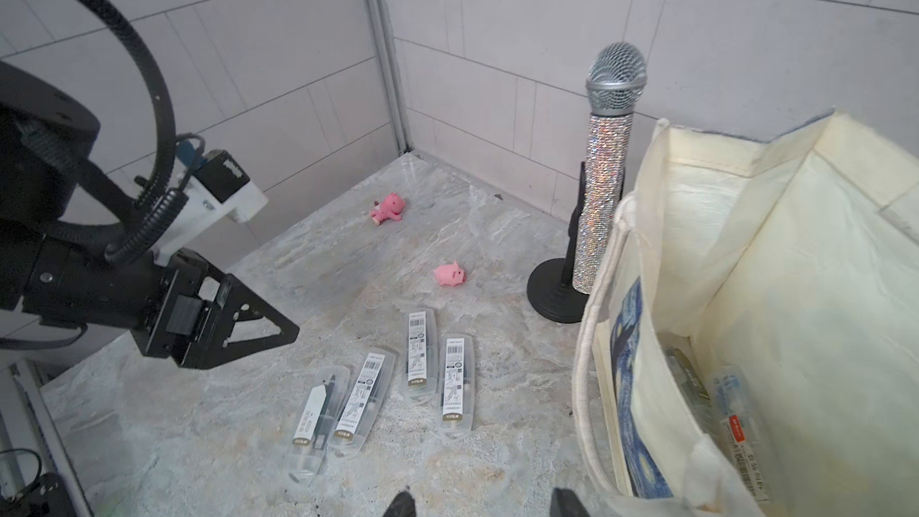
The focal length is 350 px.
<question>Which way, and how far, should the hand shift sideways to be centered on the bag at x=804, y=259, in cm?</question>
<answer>right 27.0</answer>
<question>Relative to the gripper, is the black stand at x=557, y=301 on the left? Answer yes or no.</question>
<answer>No</answer>
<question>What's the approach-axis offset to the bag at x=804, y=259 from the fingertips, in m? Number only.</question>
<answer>0.222</answer>
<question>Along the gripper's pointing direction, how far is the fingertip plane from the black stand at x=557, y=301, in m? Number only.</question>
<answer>0.413</answer>
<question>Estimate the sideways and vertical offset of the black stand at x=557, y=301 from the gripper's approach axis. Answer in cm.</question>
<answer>right 10.5 / down 14.3</answer>
